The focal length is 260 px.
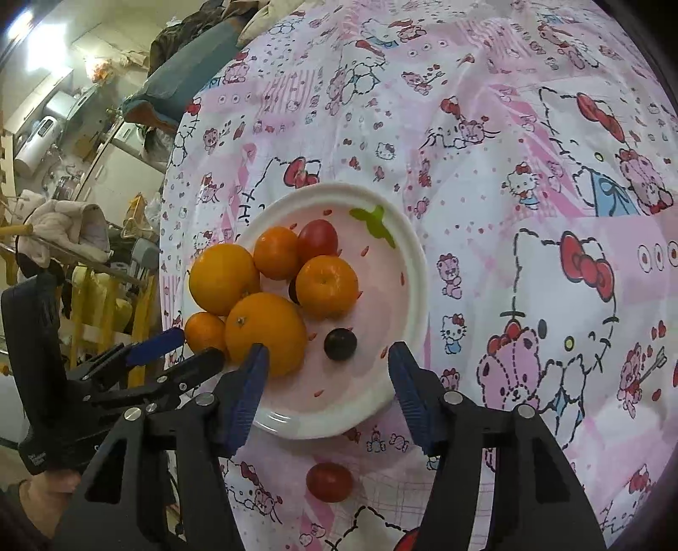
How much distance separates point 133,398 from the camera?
10.6 cm

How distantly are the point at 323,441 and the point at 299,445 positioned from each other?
0.075ft

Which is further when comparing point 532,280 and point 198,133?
point 198,133

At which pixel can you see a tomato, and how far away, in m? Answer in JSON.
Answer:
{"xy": [319, 238], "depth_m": 0.194}

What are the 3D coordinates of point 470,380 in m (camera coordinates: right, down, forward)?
(0.078, 0.054, 0.121)

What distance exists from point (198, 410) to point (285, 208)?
7.52 inches

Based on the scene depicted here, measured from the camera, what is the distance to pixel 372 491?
13.1 centimetres

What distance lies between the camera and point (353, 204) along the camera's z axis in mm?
193

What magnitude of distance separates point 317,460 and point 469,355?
0.130m

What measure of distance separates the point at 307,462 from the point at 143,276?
6.305 feet

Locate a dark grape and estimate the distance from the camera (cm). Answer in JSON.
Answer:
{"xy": [340, 344], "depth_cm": 17.0}

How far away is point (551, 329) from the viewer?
3.86 inches

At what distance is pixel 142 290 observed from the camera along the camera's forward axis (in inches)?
47.94

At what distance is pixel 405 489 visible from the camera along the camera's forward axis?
0.120 metres

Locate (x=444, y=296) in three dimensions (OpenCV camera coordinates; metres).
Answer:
(0.071, 0.009, 0.149)

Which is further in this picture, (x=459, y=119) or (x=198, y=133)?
(x=198, y=133)

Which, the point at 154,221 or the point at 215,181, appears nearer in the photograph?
the point at 215,181

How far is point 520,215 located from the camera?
0.125 metres

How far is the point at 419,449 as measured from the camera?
125 millimetres
